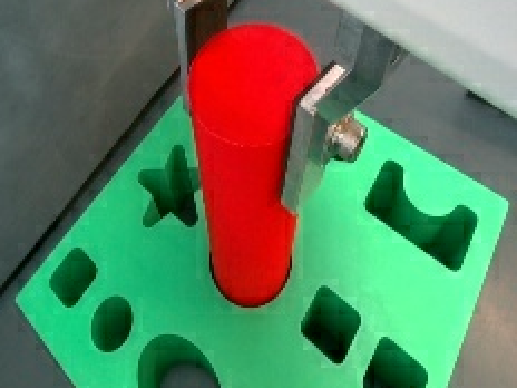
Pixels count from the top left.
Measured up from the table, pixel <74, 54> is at 57mm.
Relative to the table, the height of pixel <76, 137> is 26mm.
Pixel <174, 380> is 0mm above the table.
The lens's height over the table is 249mm.
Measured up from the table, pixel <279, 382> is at 49mm.
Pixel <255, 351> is 49mm above the table.
